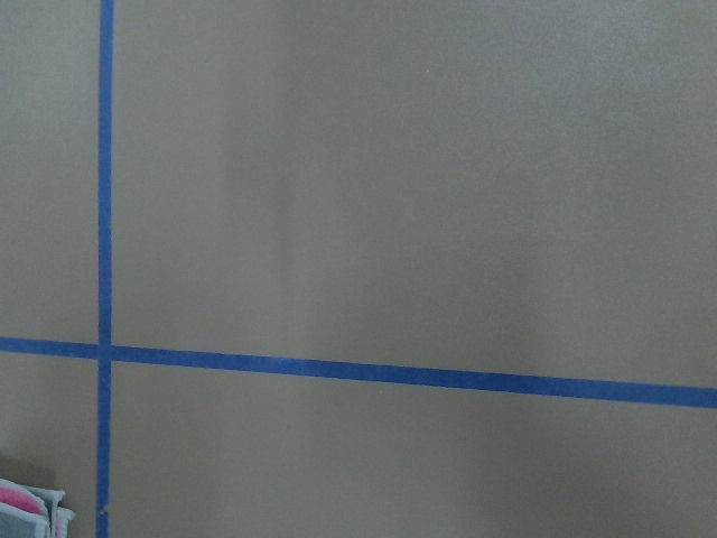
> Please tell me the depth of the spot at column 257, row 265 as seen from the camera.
31.7 cm
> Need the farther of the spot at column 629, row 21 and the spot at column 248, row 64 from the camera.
The spot at column 248, row 64
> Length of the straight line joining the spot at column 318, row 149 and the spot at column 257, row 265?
7.9 cm
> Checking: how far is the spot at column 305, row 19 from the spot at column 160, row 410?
26.0 cm
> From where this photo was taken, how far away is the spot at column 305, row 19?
30.9 cm
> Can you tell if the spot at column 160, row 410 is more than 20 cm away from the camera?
Yes
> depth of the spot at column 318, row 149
30.7 cm
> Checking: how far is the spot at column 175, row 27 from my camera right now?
33.0 cm
